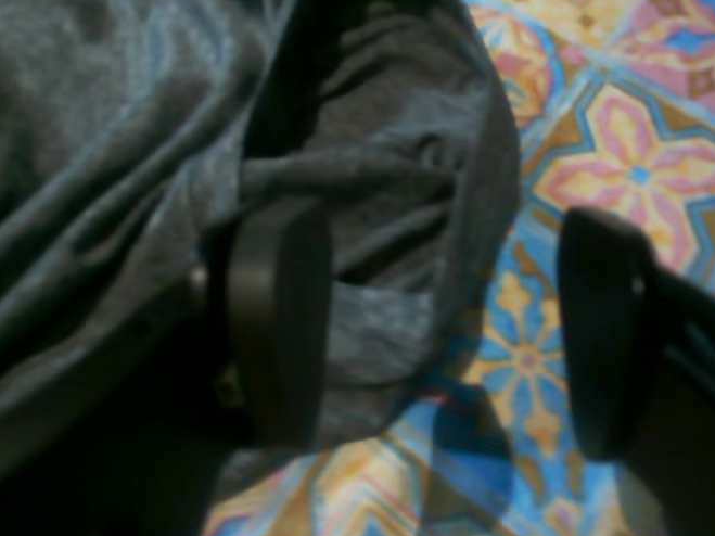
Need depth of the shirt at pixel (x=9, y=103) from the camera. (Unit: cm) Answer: That's 24.9 cm.
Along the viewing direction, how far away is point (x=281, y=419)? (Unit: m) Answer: I'd say 0.094 m.
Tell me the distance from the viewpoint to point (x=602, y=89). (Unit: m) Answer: About 0.246 m from the camera.
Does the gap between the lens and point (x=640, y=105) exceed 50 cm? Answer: no
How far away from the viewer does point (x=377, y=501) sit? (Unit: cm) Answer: About 19.2 cm from the camera.
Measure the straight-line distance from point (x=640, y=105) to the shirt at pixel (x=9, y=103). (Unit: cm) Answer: Just about 25.3 cm.
